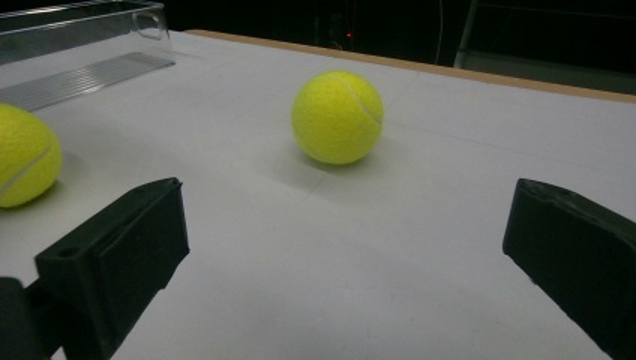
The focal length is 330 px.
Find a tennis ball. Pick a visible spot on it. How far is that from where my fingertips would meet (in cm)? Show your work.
Where the fingertips would meet: at (343, 198), depth ≈ 11.2 cm
Tennis ball: at (336, 110), depth ≈ 20.5 cm
Ahead = object depth - fingertip depth = 20.5 - 11.2 = 9.3 cm
Right of the fingertips ≈ 0.3 cm
Down from the fingertips ≈ -5.0 cm
Straight-line distance = sqrt(ahead^2 + right^2 + down^2) = sqrt(9.3^2 + 0.3^2 + (-5.0)^2) = 10.6 cm
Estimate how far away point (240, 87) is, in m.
0.369
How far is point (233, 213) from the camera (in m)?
0.206
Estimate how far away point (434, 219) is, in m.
0.202
